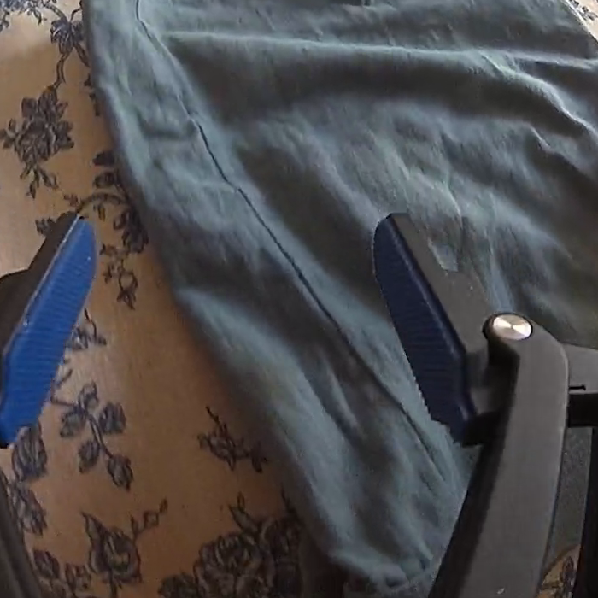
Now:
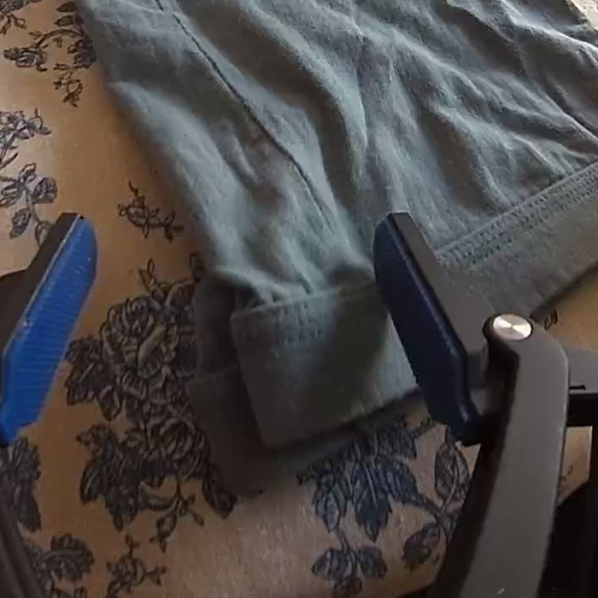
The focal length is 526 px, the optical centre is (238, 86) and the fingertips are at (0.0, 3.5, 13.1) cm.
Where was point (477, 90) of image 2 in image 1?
[574, 262]
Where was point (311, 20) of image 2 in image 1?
[404, 196]
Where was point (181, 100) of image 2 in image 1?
[263, 320]
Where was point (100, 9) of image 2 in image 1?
[152, 189]
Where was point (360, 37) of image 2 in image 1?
[459, 217]
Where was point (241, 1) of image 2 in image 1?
[320, 170]
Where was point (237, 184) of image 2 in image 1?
[340, 436]
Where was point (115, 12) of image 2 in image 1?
[171, 194]
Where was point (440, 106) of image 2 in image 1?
[540, 293]
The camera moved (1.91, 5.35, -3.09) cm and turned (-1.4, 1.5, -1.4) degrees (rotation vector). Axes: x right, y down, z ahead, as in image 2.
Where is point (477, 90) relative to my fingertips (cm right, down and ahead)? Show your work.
Match in image 1: (574, 262)
Lens distortion: too large to triangulate
Estimated depth ≈ 17.0 cm
Right of the camera ≈ 8.4 cm
Down from the camera ≈ 0.2 cm
From the fingertips = (right, down, depth) - fingertips = (8.4, 0.2, 17.0) - (0.0, 3.5, 13.1) = (8.4, -3.3, 3.9) cm
Would the fingertips close on that exact spot? no
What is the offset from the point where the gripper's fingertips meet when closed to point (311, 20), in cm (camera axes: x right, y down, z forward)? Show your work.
Match in image 1: (404, 196)
Lens distortion: small
With the camera's turn undone = (404, 196) rotated by (1.4, -1.5, 1.4) degrees = (386, 186)
Disparity in y = 186 - 20 = 166 px
Pixels from centre = 186 - 86 = 100 px
Depth = (focal length * move down - pixels from centre * move ahead) / disparity = (526 * 5.35 - 100 * (-3.09)) / 166 = (2814.1 - (-309)) / 166 = 3123.1 / 166 = 18.8 cm
Right of the camera = (x - centre x) * depth / focal length = (311 - 238) * 18.8 / 526 = 2.6 cm
Down from the camera = (y - centre y) * depth / focal length = (20 - 86) * 18.8 / 526 = -2.4 cm
From the fingertips = (right, down, depth) - fingertips = (2.6, -2.4, 18.8) - (0.0, 3.5, 13.1) = (2.6, -5.9, 5.7) cm
Would the fingertips close on that exact spot? no
